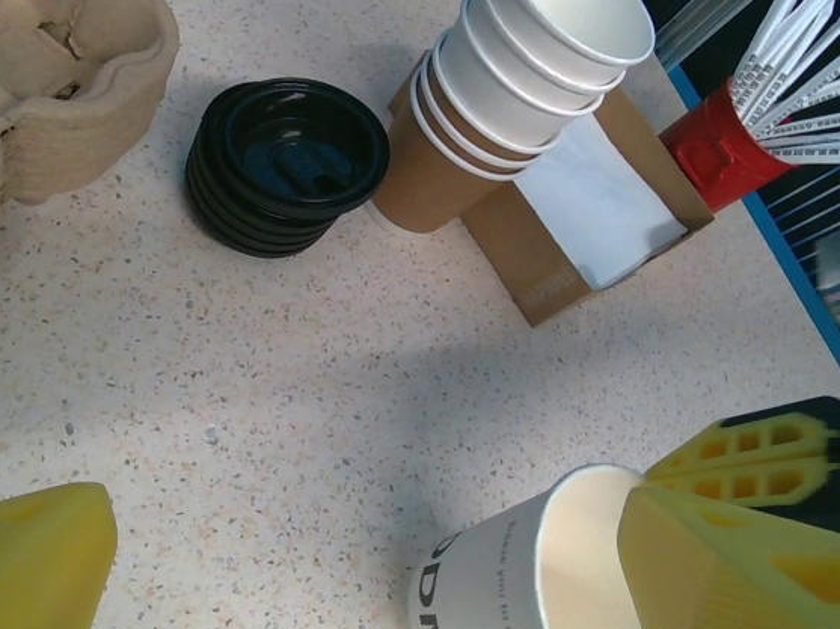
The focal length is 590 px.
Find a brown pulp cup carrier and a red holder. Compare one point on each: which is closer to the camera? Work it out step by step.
Brown pulp cup carrier: at (27, 50), depth ~ 26.8 cm
Red holder: at (717, 153), depth ~ 48.1 cm
Depths: 26.8 < 48.1
Closer: brown pulp cup carrier
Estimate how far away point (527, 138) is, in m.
0.307
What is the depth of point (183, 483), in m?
0.272
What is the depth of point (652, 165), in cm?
51.9
